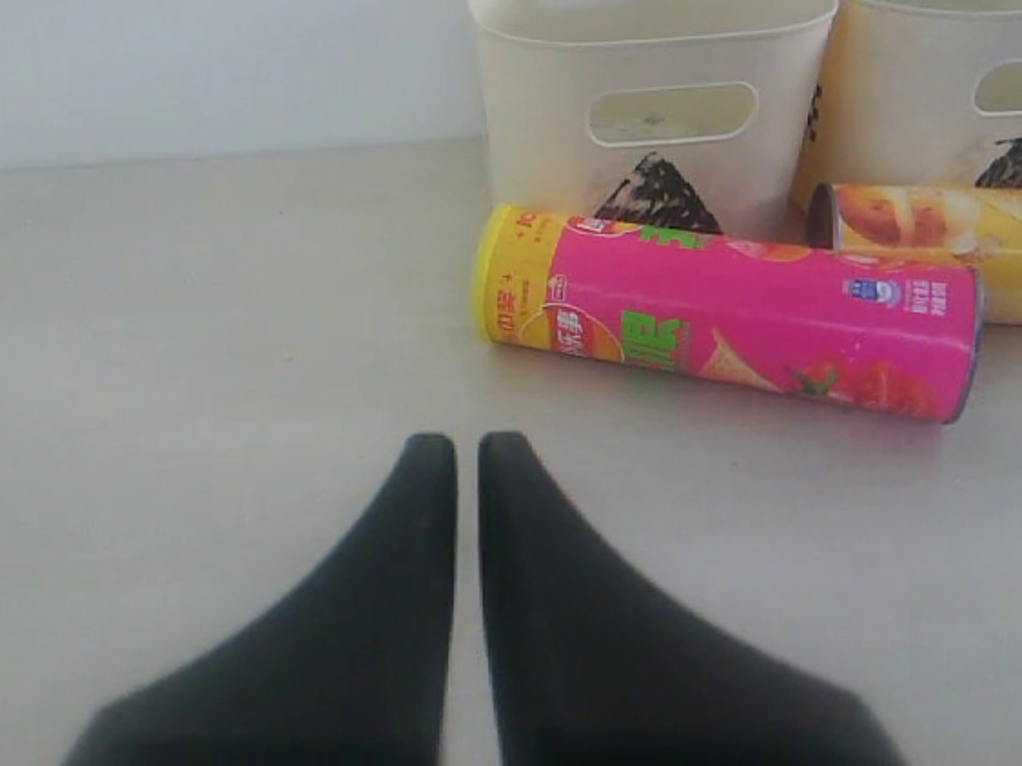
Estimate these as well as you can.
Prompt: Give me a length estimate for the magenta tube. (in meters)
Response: ~0.209m.

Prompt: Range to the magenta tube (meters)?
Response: ~0.380m.

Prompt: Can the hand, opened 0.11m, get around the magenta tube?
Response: Yep.

